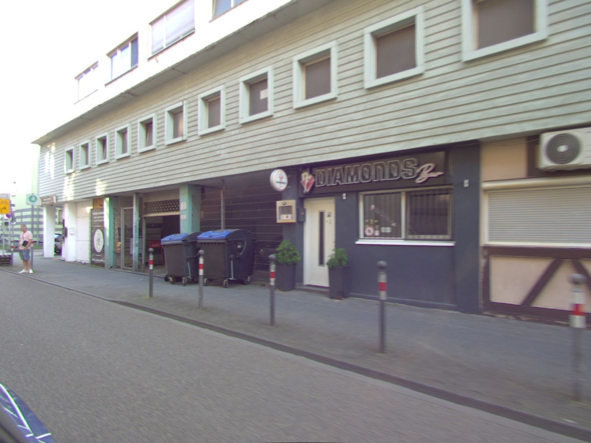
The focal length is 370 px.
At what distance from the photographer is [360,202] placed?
25.7 feet

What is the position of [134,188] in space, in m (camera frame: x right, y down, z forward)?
(-5.85, -1.17, 13.61)

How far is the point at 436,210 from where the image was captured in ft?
22.4

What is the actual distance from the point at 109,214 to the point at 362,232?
1225cm

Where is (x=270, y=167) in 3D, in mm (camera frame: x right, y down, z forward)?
(-589, -1283, 8958)

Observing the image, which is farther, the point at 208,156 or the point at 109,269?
the point at 109,269

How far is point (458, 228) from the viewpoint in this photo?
633 centimetres

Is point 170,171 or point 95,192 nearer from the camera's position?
point 170,171

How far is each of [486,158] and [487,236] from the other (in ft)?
4.25

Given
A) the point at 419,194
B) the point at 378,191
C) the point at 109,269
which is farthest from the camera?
the point at 109,269

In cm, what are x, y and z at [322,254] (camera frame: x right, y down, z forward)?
(63, 75, 856)

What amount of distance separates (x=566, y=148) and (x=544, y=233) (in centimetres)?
129

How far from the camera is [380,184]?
7374mm

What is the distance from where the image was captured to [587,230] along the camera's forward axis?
529 centimetres

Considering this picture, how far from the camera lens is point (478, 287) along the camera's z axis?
6.17m

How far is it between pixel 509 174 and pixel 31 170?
3782 cm

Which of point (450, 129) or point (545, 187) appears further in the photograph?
point (450, 129)

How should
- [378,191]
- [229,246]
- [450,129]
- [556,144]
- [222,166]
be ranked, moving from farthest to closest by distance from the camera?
[222,166] > [229,246] > [378,191] > [450,129] > [556,144]

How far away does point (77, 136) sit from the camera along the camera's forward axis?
1762 cm

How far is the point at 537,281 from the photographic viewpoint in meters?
5.63

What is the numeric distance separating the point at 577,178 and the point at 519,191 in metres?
0.81

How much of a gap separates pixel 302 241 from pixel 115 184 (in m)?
9.36

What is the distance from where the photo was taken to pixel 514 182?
19.1ft
